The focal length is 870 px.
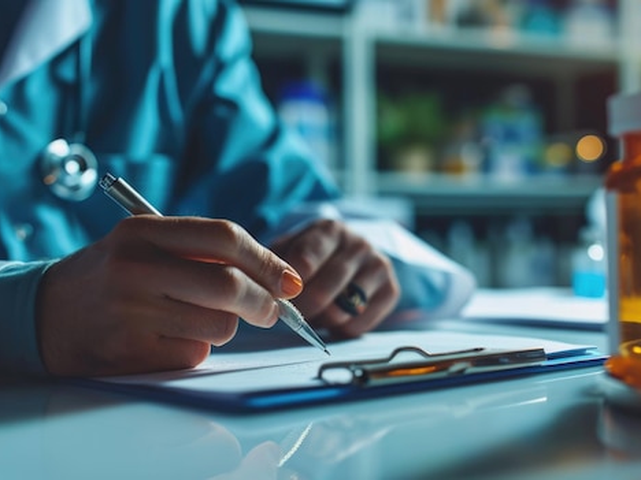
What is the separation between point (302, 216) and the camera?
108cm

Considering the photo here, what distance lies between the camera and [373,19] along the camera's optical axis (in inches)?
89.9

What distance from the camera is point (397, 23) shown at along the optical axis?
7.62 ft

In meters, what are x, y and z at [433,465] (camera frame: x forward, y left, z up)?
(0.34, -0.04, -0.09)

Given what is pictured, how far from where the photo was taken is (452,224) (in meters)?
2.74

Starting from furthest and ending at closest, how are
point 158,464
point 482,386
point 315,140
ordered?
point 315,140 → point 482,386 → point 158,464

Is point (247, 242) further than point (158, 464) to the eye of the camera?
Yes

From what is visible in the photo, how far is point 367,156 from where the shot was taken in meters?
2.25

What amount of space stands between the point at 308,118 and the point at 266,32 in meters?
0.24

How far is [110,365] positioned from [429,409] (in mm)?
236

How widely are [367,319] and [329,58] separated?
1.77 meters

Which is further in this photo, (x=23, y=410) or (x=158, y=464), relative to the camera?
(x=23, y=410)

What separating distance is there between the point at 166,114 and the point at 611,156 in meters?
1.83

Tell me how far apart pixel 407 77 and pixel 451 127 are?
0.80 feet

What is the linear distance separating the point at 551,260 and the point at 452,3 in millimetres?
817

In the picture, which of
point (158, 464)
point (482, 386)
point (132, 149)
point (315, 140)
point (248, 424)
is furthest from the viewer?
point (315, 140)

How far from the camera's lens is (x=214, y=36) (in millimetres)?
1247

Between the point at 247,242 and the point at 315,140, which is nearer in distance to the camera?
the point at 247,242

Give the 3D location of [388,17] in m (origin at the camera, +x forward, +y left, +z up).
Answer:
(2.30, -0.18, 0.60)

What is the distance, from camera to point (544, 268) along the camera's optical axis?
256cm

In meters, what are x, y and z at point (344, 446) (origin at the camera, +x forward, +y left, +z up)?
(0.38, -0.01, -0.09)

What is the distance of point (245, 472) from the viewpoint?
0.34m

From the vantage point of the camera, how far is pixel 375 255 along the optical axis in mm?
814
